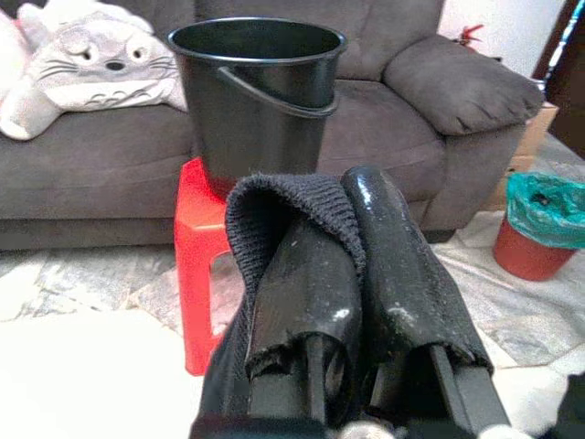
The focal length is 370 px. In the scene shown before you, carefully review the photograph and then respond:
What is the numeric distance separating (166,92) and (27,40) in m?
0.389

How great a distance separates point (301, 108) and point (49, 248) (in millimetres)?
943

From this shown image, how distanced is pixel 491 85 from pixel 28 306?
1.407 meters

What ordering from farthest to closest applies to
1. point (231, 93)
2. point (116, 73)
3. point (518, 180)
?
point (518, 180) > point (116, 73) > point (231, 93)

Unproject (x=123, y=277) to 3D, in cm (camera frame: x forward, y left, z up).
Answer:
(114.2, 52.7, -19.2)

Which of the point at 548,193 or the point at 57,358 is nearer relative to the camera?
the point at 57,358

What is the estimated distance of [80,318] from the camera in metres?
1.023

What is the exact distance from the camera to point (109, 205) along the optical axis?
38.52 inches

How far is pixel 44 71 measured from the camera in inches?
35.73

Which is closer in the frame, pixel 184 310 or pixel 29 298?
pixel 184 310

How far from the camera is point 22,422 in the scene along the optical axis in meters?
0.817

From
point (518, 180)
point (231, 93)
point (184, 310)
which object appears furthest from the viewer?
point (518, 180)

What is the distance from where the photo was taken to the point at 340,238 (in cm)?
6.4

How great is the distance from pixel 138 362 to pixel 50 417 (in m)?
0.200

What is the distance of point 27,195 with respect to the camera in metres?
0.933

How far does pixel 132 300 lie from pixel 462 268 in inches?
41.01

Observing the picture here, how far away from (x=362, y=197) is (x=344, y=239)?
0.015 m

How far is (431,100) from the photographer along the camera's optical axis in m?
1.055

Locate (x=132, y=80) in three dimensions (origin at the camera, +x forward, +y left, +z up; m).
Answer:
(0.981, 0.431, 0.359)

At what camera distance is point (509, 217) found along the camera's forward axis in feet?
3.650

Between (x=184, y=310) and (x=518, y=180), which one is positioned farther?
(x=518, y=180)

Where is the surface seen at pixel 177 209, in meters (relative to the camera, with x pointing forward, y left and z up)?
(0.717, 0.225, 0.011)

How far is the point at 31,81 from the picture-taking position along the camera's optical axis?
90.5cm
